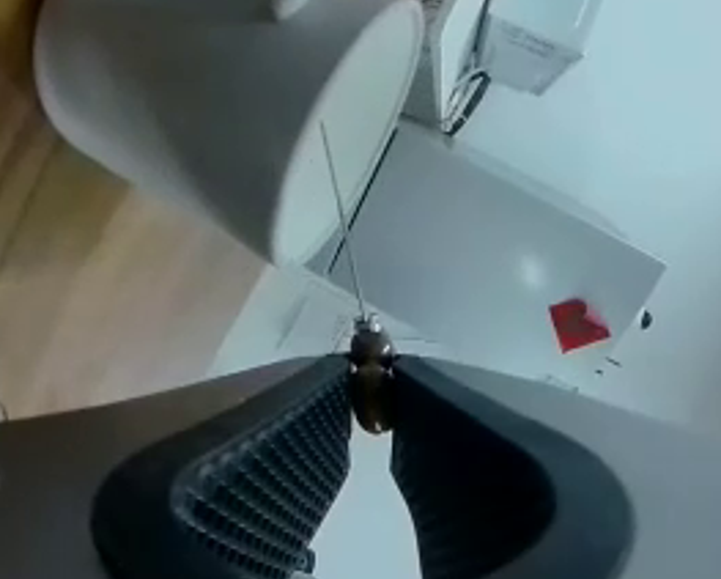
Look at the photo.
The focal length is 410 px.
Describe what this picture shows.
A gripper with dark ridged fingers holds a small shiny object with a thin rod pointing away from it, near a large pale rounded object and some white box-like items.
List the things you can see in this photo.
There are two dark gripper fingers, a small shiny brownish object with a thin metal rod, a large pale rounded object, white box-like objects, a small red item and a wood-look surface.
How far is the point seen at x=187, y=122 from where the picture was taken? Answer in a sentence.
Relative to the camera, the point seen at x=187, y=122 sits at a depth of 8 cm.
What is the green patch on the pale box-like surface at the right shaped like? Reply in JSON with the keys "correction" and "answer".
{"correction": "The patch is red, not green.", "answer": "It is a small, irregular, angular shape."}
